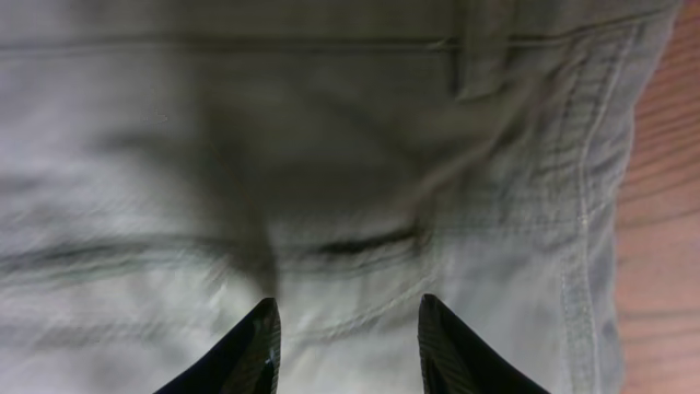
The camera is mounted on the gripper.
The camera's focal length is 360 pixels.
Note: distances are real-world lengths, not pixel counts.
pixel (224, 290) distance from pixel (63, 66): 10 cm.
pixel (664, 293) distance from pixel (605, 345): 4 cm.
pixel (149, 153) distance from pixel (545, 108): 15 cm.
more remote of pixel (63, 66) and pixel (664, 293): Pixel (664, 293).
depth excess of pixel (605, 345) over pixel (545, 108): 5 cm.
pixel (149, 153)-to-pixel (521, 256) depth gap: 4 cm.
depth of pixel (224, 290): 15 cm.
